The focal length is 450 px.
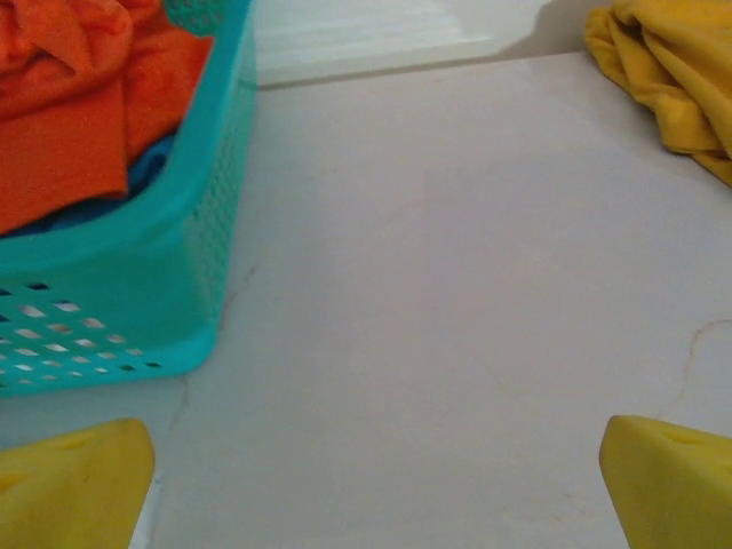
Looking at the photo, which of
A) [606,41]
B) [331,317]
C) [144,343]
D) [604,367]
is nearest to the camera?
[144,343]

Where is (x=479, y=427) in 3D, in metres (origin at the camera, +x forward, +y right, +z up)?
(0.170, 0.043, -0.058)

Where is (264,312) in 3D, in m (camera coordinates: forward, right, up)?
(0.218, -0.049, -0.019)

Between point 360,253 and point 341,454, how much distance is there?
108mm

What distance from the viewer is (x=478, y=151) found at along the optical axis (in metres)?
0.298

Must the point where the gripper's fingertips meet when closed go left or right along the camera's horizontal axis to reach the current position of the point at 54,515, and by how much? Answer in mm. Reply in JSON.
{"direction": "left", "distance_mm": 49}

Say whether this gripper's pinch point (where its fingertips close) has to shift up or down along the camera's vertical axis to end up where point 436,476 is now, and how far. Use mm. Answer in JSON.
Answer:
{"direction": "down", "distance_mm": 37}

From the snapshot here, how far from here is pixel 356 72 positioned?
1.345ft

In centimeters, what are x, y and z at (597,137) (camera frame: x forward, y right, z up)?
(29.6, 15.3, 9.0)

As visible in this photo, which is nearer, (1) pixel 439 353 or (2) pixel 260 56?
(1) pixel 439 353

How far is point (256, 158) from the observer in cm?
31.7

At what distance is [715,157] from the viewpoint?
0.861 ft

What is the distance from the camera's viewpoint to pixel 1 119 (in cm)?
22.4

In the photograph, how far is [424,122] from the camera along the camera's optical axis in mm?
330

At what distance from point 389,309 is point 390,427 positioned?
58mm

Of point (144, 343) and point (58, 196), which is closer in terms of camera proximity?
point (144, 343)

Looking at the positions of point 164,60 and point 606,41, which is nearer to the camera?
point 164,60

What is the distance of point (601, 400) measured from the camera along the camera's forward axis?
17.2cm

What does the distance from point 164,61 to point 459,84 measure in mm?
225

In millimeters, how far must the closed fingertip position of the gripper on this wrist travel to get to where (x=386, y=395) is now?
90

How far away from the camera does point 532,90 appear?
0.350 meters

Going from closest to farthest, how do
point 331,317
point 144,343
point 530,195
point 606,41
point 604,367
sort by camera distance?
point 144,343 → point 604,367 → point 331,317 → point 530,195 → point 606,41

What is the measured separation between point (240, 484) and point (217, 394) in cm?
4.1

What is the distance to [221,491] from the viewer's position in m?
0.162

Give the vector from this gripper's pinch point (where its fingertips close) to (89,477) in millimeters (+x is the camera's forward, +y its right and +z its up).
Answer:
(-18, -49, 0)

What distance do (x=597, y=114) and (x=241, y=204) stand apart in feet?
0.834

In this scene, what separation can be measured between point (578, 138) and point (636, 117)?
0.170ft
